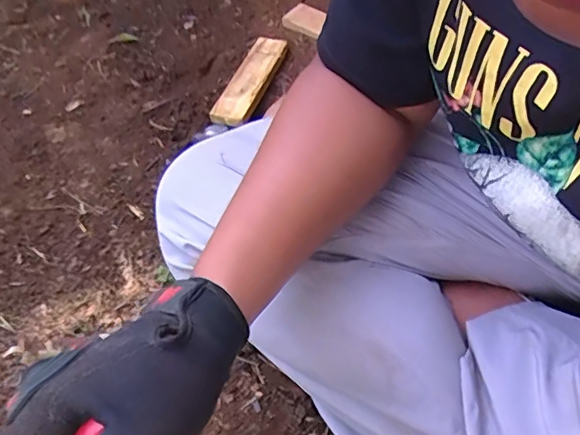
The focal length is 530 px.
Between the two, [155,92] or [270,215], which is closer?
[270,215]

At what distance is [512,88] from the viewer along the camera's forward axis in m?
0.28

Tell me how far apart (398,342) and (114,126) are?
706 mm

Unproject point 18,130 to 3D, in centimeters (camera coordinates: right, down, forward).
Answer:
(-48.2, -15.5, 93.9)

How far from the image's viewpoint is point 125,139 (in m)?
0.90

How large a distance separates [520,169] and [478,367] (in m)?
0.18

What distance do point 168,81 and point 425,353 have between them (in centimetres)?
79.7

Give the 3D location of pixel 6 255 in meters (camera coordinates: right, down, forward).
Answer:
(-0.386, 0.051, 0.718)

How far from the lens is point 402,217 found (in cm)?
43.1

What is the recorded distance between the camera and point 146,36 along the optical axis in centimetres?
114.6

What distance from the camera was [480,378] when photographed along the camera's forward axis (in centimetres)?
41.2

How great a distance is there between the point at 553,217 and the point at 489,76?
84 millimetres

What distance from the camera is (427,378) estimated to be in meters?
0.40

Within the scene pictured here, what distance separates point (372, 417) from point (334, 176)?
0.20m

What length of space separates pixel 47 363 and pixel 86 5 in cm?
124.1

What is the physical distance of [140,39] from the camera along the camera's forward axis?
1142 millimetres

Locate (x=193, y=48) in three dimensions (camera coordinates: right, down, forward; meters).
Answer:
(-0.199, -0.349, 1.092)

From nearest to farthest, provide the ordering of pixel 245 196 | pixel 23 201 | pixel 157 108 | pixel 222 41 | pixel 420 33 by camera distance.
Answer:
pixel 420 33 < pixel 245 196 < pixel 23 201 < pixel 157 108 < pixel 222 41

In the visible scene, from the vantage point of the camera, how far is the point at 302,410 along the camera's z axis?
54.5 cm

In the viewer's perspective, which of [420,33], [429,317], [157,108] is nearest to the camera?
[420,33]

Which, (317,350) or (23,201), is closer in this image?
(317,350)

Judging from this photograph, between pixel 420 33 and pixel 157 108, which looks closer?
pixel 420 33

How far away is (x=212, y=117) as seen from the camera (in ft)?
2.97
